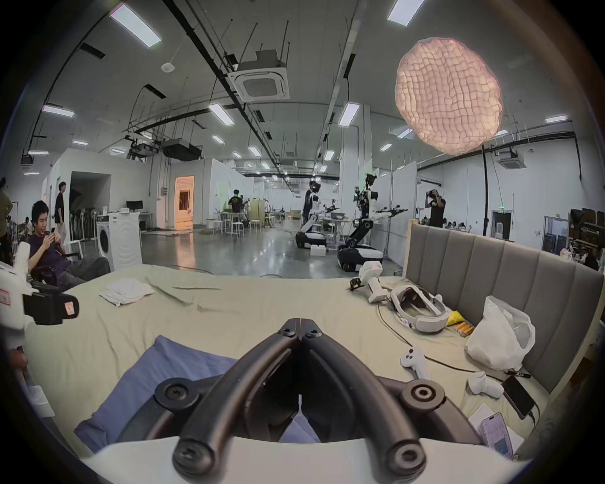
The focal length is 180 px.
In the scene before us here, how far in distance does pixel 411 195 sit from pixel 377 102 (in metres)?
4.497

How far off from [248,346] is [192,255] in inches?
128.55

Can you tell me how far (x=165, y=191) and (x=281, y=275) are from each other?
7.016 meters

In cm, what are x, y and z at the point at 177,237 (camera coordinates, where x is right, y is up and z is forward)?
(-381.1, 14.0, 458.8)

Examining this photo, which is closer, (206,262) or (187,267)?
(187,267)

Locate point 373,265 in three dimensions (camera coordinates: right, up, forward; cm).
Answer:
(33.0, -10.9, 78.9)

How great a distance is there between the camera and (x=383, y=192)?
3537 mm

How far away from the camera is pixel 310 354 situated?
0.262 ft

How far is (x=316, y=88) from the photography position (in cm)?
403.8

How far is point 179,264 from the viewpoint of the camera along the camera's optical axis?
2.462 meters

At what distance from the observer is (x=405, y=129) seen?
213.01 inches

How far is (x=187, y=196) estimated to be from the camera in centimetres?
634.8

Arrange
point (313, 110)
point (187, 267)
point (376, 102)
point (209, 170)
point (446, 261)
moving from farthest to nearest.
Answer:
1. point (209, 170)
2. point (313, 110)
3. point (376, 102)
4. point (187, 267)
5. point (446, 261)

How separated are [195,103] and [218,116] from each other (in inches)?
52.19

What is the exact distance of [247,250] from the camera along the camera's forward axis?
12.022ft

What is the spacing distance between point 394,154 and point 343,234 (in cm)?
481.4

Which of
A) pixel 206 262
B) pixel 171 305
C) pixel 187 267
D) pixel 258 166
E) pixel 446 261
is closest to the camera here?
pixel 171 305

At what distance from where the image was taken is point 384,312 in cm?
65.7

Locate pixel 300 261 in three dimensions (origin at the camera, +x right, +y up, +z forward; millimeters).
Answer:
(-41, -336, 3090)

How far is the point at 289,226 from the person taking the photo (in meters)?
6.518

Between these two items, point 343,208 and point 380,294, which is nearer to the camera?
point 380,294

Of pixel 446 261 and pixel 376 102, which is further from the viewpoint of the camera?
pixel 376 102

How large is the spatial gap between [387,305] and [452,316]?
0.982ft
